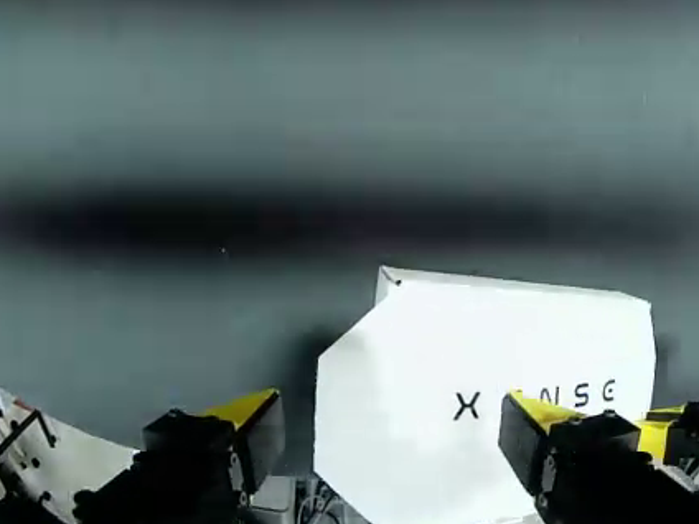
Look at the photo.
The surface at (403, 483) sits 15.4 cm from the camera.
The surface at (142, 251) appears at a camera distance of 20.2 cm.
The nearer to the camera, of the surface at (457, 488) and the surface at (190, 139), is the surface at (457, 488).
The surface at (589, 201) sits 20.6 cm from the camera.
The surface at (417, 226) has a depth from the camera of 20.6 cm.
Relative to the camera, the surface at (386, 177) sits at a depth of 20.0 cm.
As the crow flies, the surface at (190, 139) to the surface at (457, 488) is 25.8 cm.
